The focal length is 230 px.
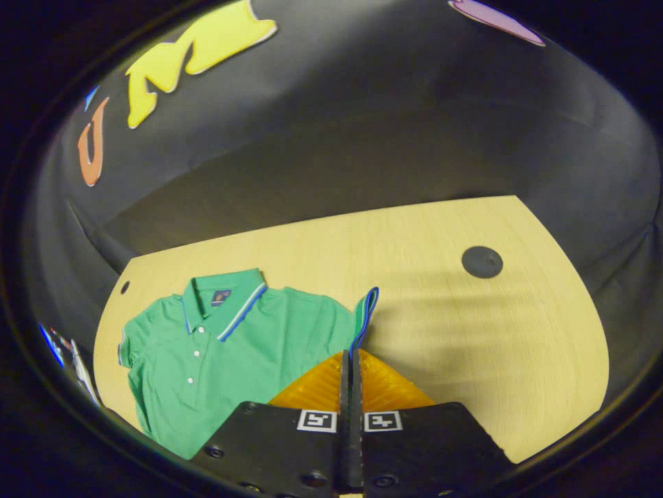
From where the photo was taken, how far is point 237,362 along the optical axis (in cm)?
21.6

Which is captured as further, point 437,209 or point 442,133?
point 437,209

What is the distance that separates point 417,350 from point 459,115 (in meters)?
0.307

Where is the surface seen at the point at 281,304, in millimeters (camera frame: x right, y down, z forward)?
(-64, 79, 266)

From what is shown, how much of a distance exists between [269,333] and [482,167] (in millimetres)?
392

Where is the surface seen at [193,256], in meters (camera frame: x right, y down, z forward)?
(-0.308, 0.015, 0.421)

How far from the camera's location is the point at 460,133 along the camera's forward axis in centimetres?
21.1

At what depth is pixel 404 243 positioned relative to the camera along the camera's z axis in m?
0.288

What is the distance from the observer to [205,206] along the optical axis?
359 millimetres

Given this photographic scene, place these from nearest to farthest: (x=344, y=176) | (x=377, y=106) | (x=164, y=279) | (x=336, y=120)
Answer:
(x=377, y=106)
(x=336, y=120)
(x=344, y=176)
(x=164, y=279)

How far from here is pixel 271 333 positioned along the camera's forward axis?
0.239 metres

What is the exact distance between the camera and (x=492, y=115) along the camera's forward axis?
171 mm

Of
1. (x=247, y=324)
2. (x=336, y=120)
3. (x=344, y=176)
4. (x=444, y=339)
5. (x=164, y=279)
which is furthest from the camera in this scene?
(x=164, y=279)

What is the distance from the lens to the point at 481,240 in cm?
24.9

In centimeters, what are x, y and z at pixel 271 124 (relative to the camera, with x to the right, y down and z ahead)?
(-7.9, -17.5, 22.7)

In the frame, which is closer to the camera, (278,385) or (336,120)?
(278,385)

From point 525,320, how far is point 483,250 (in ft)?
0.397

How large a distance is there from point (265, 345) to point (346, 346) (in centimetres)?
9.7

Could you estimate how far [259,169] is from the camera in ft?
0.954

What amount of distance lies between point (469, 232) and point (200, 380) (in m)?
0.436

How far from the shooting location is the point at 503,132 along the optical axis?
18.6cm

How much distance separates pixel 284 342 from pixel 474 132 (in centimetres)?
37.8

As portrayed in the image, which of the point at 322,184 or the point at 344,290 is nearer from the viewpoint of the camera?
the point at 344,290
